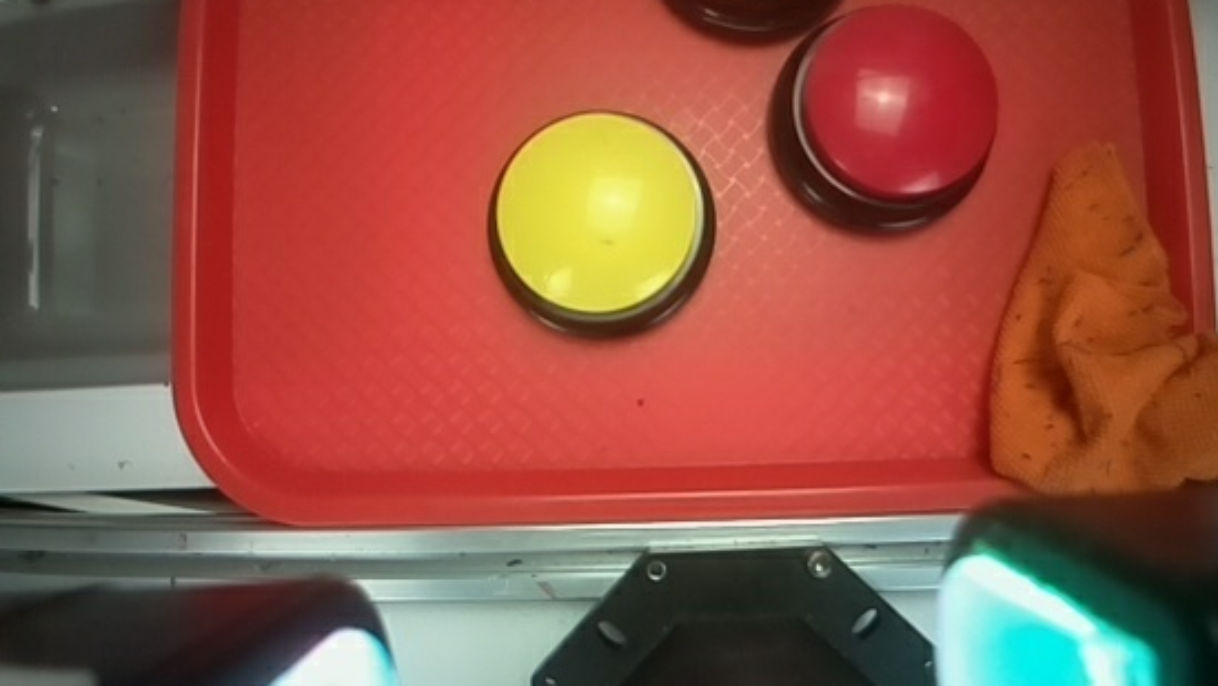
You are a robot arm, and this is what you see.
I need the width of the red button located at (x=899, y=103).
Somewhere near 0.07 m.

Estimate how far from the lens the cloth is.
Somewhere near 0.26 m.

